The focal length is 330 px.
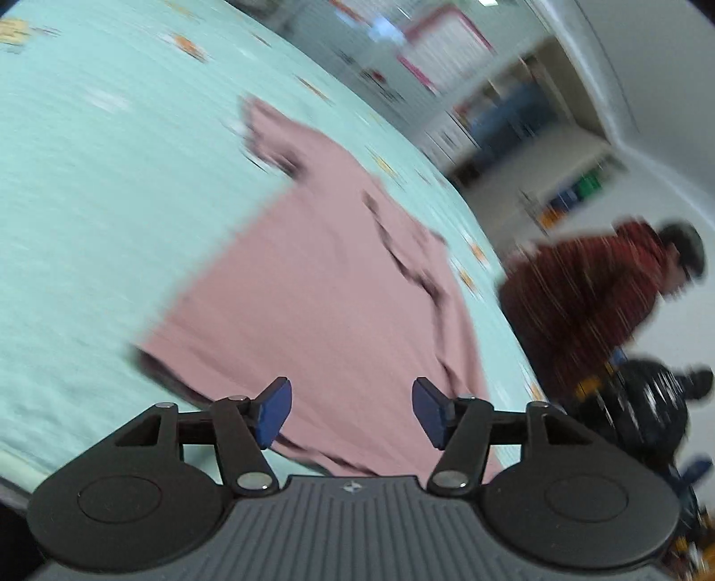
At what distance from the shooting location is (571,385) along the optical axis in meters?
0.738

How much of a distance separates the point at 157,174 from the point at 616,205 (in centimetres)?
297.7

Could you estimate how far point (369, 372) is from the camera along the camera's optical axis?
28.6 cm

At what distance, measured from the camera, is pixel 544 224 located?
257.2cm

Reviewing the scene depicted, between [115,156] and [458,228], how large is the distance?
103.0 centimetres

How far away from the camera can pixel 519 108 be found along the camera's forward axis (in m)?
3.881

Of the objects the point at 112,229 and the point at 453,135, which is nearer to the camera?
the point at 112,229

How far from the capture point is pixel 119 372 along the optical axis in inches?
5.40

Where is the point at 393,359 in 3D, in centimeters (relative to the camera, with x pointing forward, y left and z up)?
(32.6, -4.2, -5.7)

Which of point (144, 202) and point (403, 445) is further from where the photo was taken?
point (403, 445)

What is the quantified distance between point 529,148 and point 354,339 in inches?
142.58

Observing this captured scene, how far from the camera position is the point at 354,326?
1.009ft

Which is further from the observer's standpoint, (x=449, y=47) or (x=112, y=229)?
(x=449, y=47)

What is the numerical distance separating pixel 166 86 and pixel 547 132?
3738 mm

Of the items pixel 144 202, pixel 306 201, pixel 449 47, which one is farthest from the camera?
pixel 449 47

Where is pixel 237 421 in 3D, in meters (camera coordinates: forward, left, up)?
(0.087, 0.033, -0.034)

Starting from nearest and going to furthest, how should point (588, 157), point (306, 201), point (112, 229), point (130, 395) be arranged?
point (130, 395), point (112, 229), point (306, 201), point (588, 157)

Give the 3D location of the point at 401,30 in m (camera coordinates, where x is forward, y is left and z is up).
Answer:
(1.700, -0.338, 1.870)

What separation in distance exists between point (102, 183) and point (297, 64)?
3.324ft

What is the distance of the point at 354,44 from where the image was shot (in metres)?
1.783

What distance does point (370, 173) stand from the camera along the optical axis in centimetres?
66.1

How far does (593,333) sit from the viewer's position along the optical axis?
2.246ft

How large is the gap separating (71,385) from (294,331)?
0.163m
